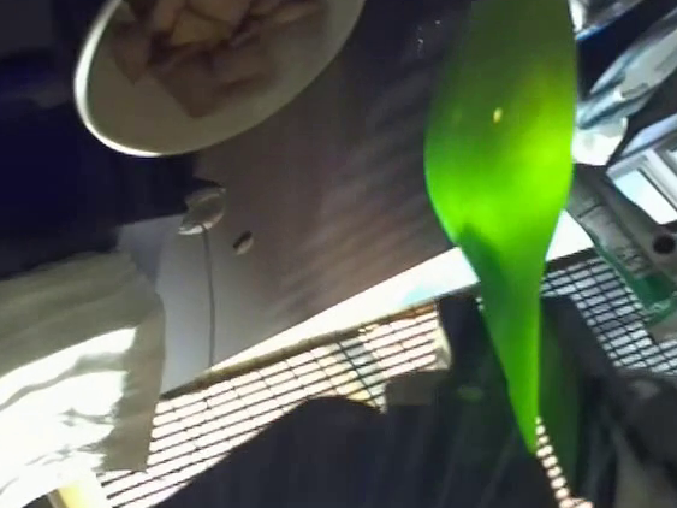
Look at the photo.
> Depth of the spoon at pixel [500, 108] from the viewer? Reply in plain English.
Approximately 153 millimeters.
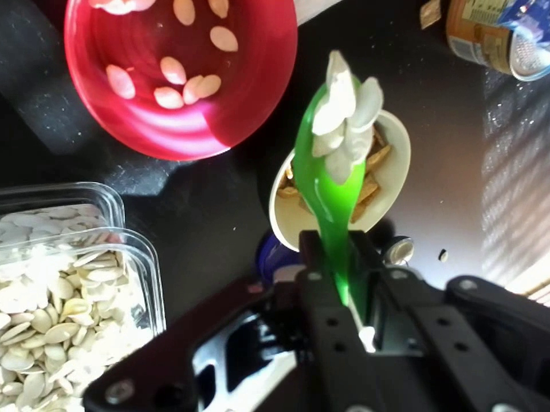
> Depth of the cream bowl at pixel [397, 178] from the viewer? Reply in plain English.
Approximately 315 millimeters.
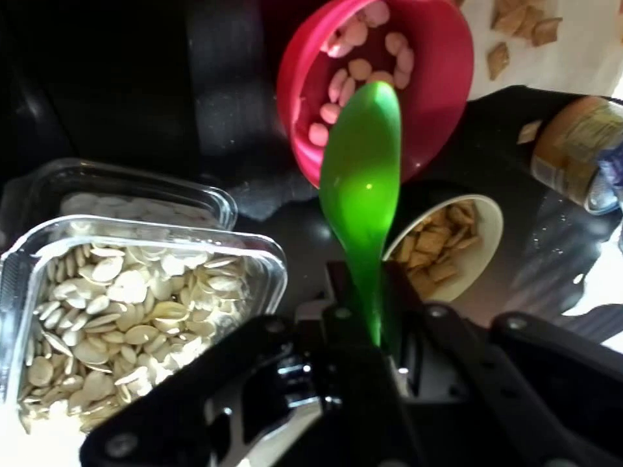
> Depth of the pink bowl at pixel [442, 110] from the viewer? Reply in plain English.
Approximately 309 millimeters.
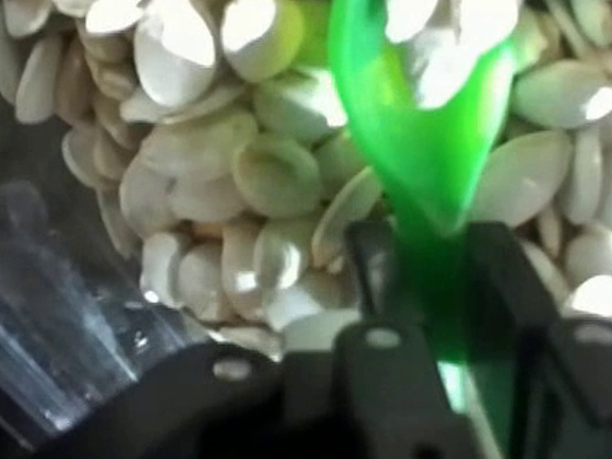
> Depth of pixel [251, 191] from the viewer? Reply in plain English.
Approximately 167 millimeters.
